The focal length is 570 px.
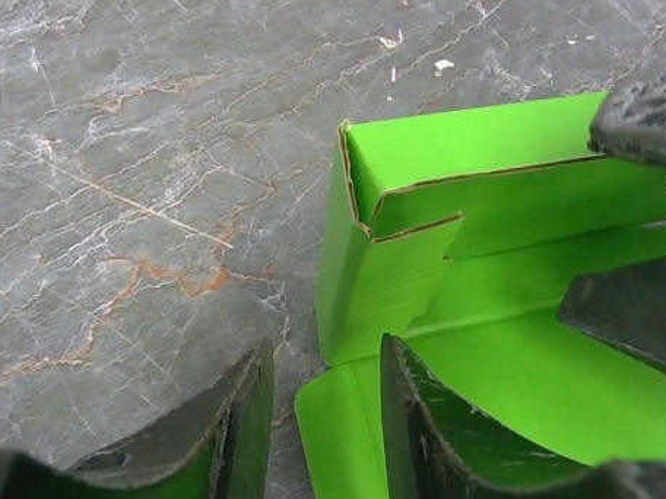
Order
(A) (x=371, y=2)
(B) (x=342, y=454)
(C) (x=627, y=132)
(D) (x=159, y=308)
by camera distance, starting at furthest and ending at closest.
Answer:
(A) (x=371, y=2) > (D) (x=159, y=308) > (B) (x=342, y=454) > (C) (x=627, y=132)

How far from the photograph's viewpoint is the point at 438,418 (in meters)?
0.092

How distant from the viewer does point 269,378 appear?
0.429 feet

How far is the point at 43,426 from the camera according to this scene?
165 millimetres

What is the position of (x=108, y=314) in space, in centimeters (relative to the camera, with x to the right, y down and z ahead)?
(-7.2, 2.1, 18.3)

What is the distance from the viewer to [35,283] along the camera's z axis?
18.4 centimetres

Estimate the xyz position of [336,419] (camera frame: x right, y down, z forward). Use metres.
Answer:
(0.001, 0.050, 0.166)

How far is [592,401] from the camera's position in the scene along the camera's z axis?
17.0 centimetres

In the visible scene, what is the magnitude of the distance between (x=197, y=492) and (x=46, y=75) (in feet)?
0.678

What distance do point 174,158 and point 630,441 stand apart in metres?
0.178

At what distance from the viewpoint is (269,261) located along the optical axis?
0.646 ft

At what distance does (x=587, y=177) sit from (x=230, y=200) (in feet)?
0.395

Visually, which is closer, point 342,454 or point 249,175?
point 342,454

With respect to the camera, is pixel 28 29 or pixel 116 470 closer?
pixel 116 470

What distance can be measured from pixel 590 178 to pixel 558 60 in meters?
0.142

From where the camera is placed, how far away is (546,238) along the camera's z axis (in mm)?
172

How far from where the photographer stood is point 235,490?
0.086 metres

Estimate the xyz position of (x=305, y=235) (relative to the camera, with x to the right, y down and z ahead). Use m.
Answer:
(-0.010, -0.005, 0.203)

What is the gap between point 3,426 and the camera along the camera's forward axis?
0.164 metres

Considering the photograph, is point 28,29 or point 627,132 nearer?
point 627,132

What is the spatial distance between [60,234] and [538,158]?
6.05 inches

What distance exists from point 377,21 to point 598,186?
148mm

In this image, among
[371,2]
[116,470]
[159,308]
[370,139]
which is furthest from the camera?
[371,2]
